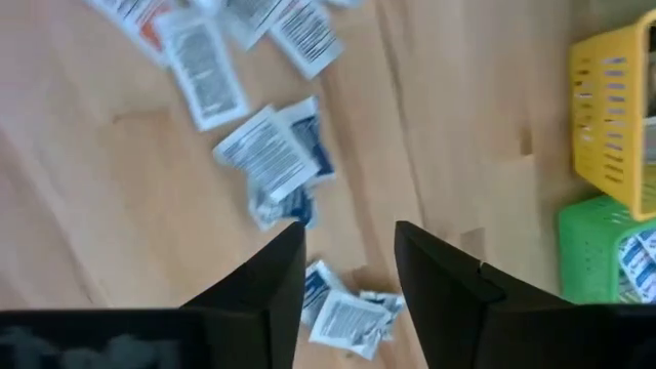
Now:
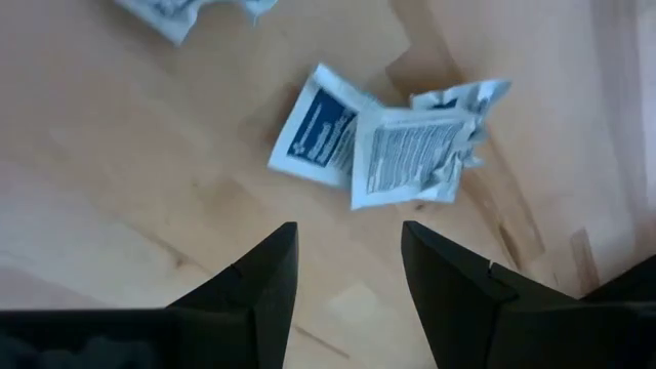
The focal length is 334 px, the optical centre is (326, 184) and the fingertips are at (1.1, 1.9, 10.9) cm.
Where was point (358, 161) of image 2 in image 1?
[321, 314]
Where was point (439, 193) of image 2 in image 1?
[363, 350]
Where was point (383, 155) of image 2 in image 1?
[336, 316]
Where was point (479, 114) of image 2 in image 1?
[394, 312]
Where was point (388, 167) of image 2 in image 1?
[337, 324]
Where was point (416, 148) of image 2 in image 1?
[356, 319]
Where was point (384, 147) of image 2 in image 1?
[338, 312]
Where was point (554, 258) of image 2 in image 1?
out of view
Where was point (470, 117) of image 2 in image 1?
[389, 312]
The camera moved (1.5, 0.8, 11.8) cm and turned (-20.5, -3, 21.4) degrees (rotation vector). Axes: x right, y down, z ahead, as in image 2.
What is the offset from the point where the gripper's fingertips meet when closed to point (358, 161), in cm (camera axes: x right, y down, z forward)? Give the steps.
Match in image 1: (321, 314)
Lens distortion: small, but there's too little parallax to triangulate reliably
Depth ≈ 13.8 cm
Right of the camera = (x − centre x) × depth ÷ focal length = (358 − 326) × 13.8 ÷ 334 = 1.3 cm
Down from the camera = (y − centre y) × depth ÷ focal length = (161 − 184) × 13.8 ÷ 334 = -1.0 cm
From the fingertips = (right, down, depth) − fingertips = (1.3, -1.0, 13.8) − (1.1, 1.9, 10.9) = (0.2, -2.9, 2.9) cm
Between the fingers? no
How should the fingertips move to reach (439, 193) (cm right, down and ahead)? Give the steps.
Match in image 1: (363, 350)
Lens distortion: small
Corrected for the turn = (363, 350) rotated by (20.5, 3, -21.4) degrees = (409, 197)
Disparity in x = 409 − 439 = -30 px
Pixels from centre = 409 − 326 = 83 px
Depth = (focal length × move right − pixels from centre × move ahead) ÷ disparity = (334 × 1.5 − 83 × 11.8) ÷ (-30) = (501 − 979.4) ÷ (-30) = -478.4 ÷ (-30) = 15.9 cm
Right of the camera = (x − centre x) × depth ÷ focal length = (439 − 326) × 15.9 ÷ 334 = 5.4 cm
Down from the camera = (y − centre y) × depth ÷ focal length = (193 − 184) × 15.9 ÷ 334 = 0.4 cm
From the fingertips = (right, down, depth) − fingertips = (5.4, 0.4, 15.9) − (1.1, 1.9, 10.9) = (4.3, -1.5, 5.0) cm
Between the fingers? no
